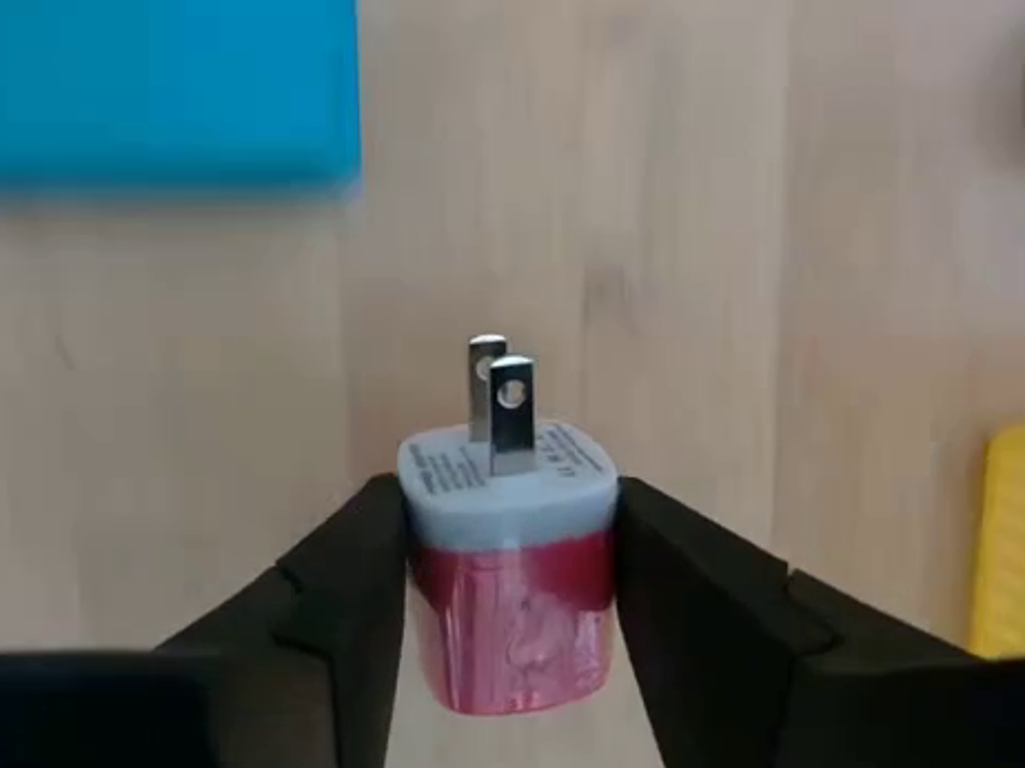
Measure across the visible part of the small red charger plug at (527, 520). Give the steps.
Actual size ~ 2.6 cm
Edges: (416, 534), (612, 511)
Size in the image = sqrt((612 - 416)**2 + (534 - 511)**2) = 197 px
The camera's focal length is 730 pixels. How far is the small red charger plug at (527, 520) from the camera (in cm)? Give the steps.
Distance from the camera = focal length * actual size / size in the image = 730 * 2.6 / 197 = 9.6 cm
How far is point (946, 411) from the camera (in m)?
0.178
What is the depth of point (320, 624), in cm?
6.3
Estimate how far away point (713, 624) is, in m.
0.072
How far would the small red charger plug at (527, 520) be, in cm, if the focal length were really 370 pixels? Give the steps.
Distance from the camera = focal length * actual size / size in the image = 370 * 2.6 / 197 = 4.9 cm
